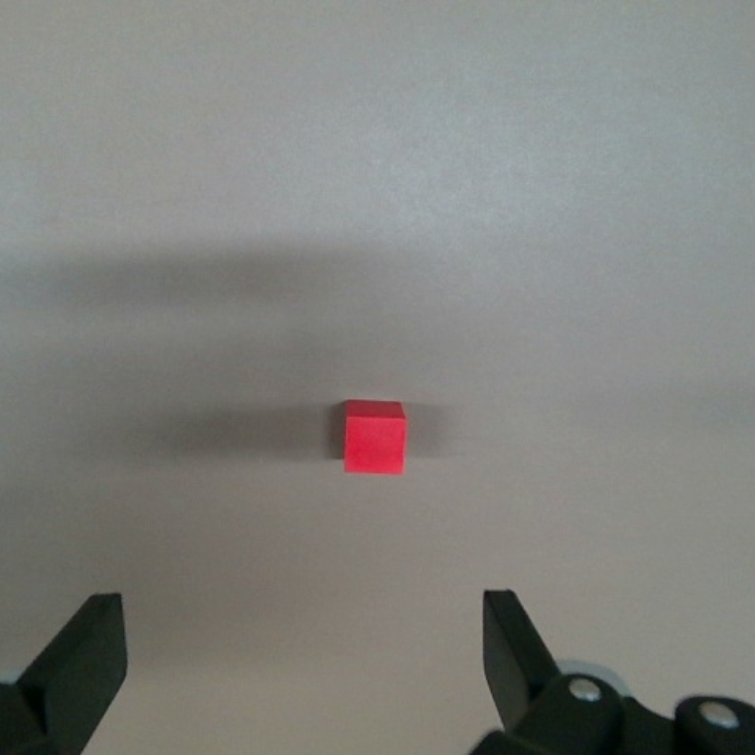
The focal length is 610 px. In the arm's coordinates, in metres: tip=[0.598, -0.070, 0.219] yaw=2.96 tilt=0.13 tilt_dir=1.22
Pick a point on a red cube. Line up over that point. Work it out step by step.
Red cube: at (375, 423)
Spot straight below the gripper: (331, 389)
Offset right in the picture ~ 0.026 m
Offset up in the picture ~ -0.014 m
Picture right, in the arm's axes = (cos(yaw), sin(yaw)) = (cos(2.96), sin(2.96)) = (-0.984, 0.181)
Picture up, in the arm's axes = (-sin(yaw), cos(yaw)) = (-0.181, -0.984)
Move = offset right * picture right + offset up * picture up = 0.026 * (-0.984, 0.181) + (-0.014) * (-0.181, -0.984) = (-0.023, 0.018) m
New position = tip + move = (0.598, -0.070) + (-0.023, 0.018) = (0.575, -0.052) m
Length of the move = sqrt((-0.023)**2 + 0.018**2) = 0.029 m
Lined up to begin with (within 0.02 m)? 0.029 >= 0.02, so no
